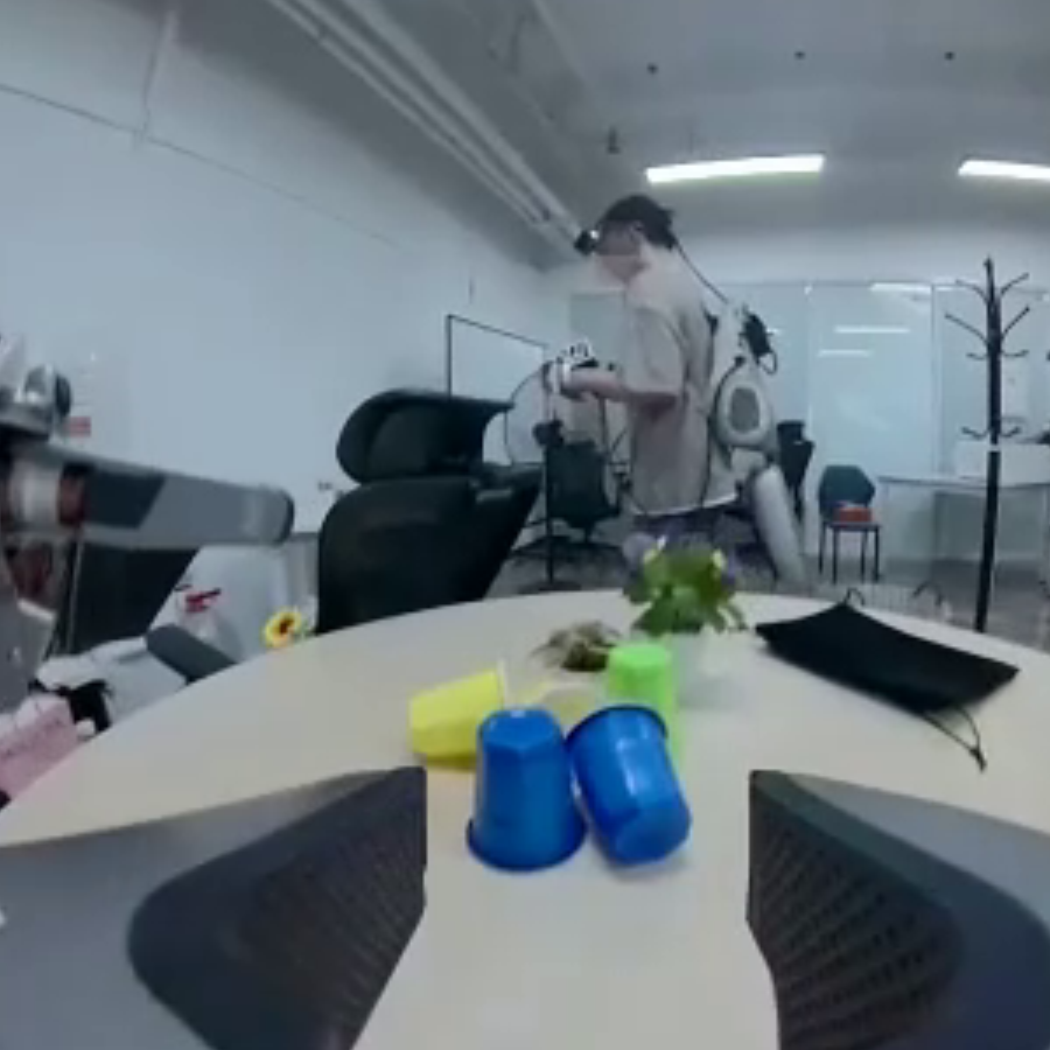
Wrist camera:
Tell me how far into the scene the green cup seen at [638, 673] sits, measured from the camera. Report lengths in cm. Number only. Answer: 37.2
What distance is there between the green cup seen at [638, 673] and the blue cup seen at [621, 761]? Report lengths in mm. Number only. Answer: 87
